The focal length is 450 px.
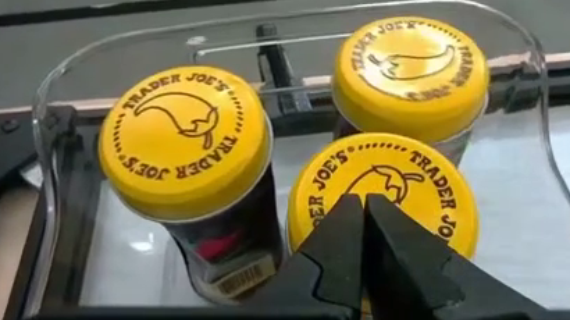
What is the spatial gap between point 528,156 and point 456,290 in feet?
0.67

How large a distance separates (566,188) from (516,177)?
2.5 centimetres

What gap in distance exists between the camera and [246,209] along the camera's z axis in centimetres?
12.5

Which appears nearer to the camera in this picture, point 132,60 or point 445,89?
point 445,89

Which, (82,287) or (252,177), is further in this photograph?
(82,287)

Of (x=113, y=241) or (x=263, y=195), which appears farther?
(x=113, y=241)

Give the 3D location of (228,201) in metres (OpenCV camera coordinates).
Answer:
(-0.014, 0.010, 0.117)

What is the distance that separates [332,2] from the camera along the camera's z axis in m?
1.58

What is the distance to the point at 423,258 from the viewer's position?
0.234 ft

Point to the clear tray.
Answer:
[541,81]

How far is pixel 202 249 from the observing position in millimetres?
133

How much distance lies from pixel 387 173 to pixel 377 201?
1.1 cm

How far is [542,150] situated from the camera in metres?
0.23

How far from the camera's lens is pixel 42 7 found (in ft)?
5.71

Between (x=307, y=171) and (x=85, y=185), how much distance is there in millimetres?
180

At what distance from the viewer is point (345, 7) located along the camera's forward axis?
152.8cm

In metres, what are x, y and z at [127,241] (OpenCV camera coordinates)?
(-0.080, 0.041, 0.238)

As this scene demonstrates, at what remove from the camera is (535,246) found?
0.21 meters
